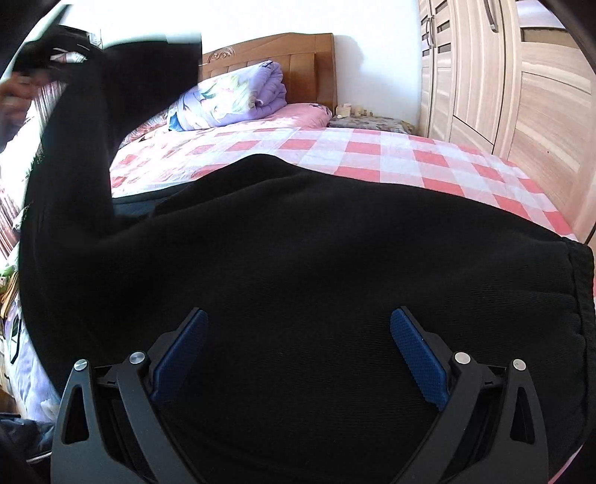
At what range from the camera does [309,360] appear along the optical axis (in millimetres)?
104

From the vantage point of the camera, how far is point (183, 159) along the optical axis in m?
0.411

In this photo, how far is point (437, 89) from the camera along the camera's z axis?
2.644 ft

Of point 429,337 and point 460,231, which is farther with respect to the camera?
point 460,231

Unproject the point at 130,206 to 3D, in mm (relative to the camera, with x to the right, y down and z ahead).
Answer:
(-259, -62, 279)

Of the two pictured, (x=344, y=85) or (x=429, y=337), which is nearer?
(x=429, y=337)

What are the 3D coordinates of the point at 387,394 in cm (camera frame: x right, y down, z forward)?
(4.1, 6.8, 8.5)

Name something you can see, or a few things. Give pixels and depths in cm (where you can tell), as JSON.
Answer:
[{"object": "folded purple quilt", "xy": [238, 93], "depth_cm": 97.4}, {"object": "black pants", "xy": [298, 260], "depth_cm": 14.3}, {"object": "pale wardrobe", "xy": [522, 93]}, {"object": "wooden headboard", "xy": [298, 56], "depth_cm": 117.3}, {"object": "bed", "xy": [372, 148], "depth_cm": 33.7}]

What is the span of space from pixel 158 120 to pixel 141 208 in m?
1.551

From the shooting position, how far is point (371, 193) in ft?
0.582

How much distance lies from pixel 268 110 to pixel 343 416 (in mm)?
1364

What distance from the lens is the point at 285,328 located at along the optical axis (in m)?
0.118

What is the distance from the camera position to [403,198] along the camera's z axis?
0.548 feet

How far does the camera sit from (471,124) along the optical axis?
1.718ft

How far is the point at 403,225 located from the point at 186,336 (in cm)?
15.1

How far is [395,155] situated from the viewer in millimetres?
316

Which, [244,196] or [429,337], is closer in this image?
[429,337]

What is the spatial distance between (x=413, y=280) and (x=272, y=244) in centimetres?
9.6
